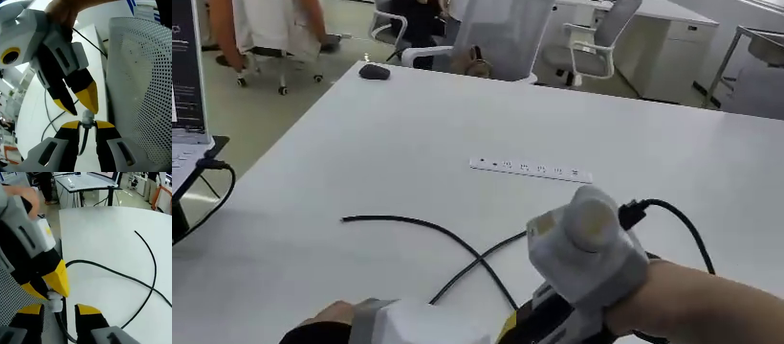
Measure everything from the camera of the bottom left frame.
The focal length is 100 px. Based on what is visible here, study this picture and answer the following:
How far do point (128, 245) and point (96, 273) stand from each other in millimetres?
178

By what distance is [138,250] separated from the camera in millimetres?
353

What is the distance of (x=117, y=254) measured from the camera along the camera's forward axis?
1.102ft

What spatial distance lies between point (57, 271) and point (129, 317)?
247mm

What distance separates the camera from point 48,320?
20.8 centimetres

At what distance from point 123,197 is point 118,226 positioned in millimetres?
3053

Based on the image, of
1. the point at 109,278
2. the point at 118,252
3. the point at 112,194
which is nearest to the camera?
the point at 109,278

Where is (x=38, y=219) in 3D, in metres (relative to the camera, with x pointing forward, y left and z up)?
(0.080, 0.042, 0.036)

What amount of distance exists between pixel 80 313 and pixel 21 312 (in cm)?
5.6

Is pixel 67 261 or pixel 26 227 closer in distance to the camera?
pixel 26 227

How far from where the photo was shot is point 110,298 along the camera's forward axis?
0.251 m

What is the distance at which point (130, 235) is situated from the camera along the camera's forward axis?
0.397 meters

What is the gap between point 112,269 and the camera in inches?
11.87

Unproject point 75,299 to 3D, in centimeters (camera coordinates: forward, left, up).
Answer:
(24.4, 2.5, -10.8)

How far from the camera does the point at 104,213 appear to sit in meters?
0.475

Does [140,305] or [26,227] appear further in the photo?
[140,305]

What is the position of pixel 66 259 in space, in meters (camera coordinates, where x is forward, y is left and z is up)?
(0.312, 0.061, -0.003)

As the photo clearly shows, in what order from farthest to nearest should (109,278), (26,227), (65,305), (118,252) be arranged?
1. (118,252)
2. (109,278)
3. (65,305)
4. (26,227)

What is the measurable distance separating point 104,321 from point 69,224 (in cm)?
40.0

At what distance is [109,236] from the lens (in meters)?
0.381

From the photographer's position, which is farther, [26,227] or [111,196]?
[111,196]

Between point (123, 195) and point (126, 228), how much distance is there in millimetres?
3212

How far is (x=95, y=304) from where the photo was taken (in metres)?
0.241
